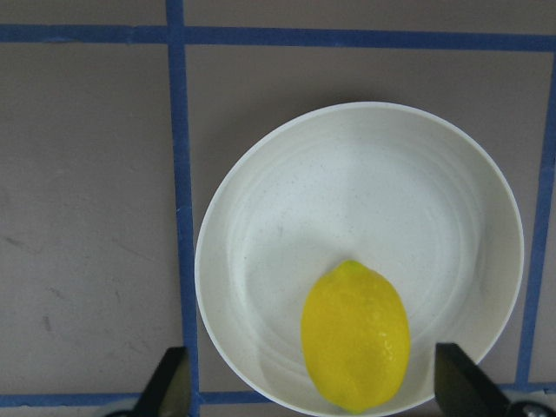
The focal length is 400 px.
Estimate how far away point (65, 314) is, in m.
0.266
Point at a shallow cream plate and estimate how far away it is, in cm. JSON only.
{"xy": [261, 217], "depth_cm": 25.4}
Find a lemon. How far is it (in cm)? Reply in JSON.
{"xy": [356, 336], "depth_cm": 21.3}
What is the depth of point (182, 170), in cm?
25.0
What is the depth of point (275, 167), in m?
0.244
